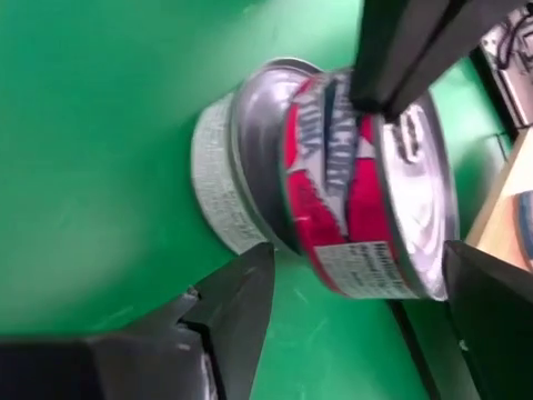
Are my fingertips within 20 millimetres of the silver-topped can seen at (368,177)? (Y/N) N
